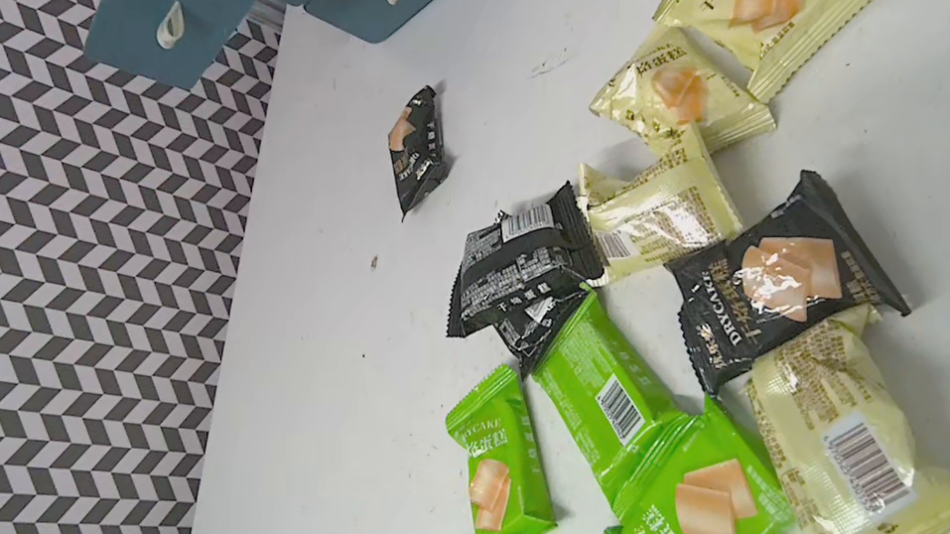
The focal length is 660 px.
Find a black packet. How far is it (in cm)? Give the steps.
Position in the image: (793, 271)
Endpoints: (682, 329), (860, 240)
Size in the image = √((860 − 682)² + (329 − 240)²) = 199 px
Real size ≈ 6.8 cm
Distance from the camera = focal length × real size / size in the image = 660 × 6.8 / 199 = 22.6 cm
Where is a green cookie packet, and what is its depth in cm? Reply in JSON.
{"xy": [489, 424], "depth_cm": 34.3}
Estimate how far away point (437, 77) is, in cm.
48.5
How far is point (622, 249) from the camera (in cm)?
29.0
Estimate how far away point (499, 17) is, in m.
0.441
